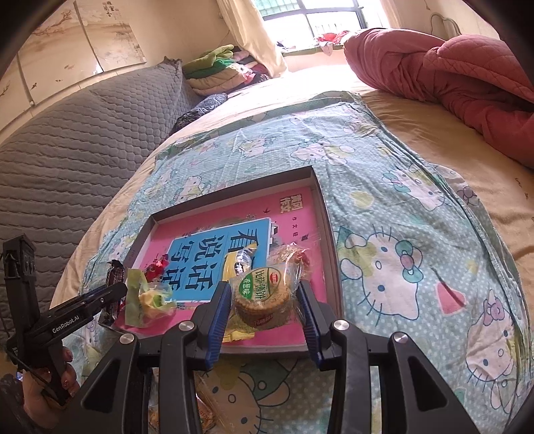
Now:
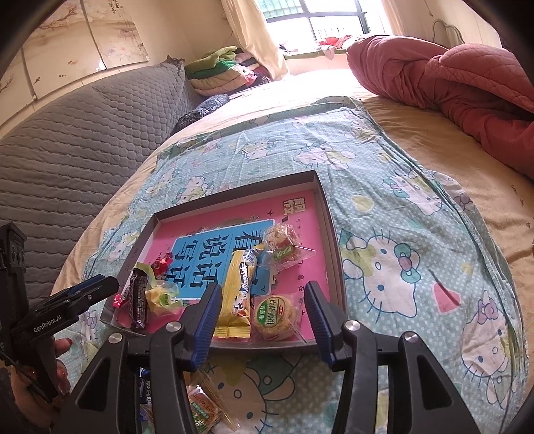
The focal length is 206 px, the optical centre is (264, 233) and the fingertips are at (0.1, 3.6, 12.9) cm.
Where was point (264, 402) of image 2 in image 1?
[258, 408]
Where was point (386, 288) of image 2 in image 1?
[386, 289]
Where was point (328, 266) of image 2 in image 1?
[325, 266]
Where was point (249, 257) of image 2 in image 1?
[243, 257]
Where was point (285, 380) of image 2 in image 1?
[280, 385]
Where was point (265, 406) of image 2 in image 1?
[259, 411]
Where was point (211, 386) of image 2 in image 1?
[205, 390]
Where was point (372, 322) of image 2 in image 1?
[372, 325]
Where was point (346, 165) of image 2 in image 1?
[344, 160]
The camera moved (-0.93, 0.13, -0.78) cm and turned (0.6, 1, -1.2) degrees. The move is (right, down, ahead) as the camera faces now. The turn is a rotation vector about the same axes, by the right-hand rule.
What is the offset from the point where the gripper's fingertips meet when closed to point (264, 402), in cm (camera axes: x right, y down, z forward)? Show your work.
Same point in image 1: (258, 408)
Lens distortion: too large to triangulate
Estimated depth ≈ 12.5 cm
Right of the camera ≈ 0.0 cm
Down from the camera ≈ 13.7 cm
Offset = (right, down, depth) - fingertips = (0.0, 13.7, 12.5) - (0.1, 3.6, 12.9) = (-0.1, 10.1, -0.4) cm
Is that point where the fingertips would close? no
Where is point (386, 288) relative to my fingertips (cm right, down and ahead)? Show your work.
Same point in image 1: (386, 289)
Lens distortion: too large to triangulate
Estimated depth ≈ 16.1 cm
Right of the camera ≈ 11.2 cm
Down from the camera ≈ 5.1 cm
Offset = (right, down, depth) - fingertips = (11.2, 5.1, 16.1) - (0.1, 3.6, 12.9) = (11.1, 1.5, 3.2) cm
Is that point where the fingertips would close? no
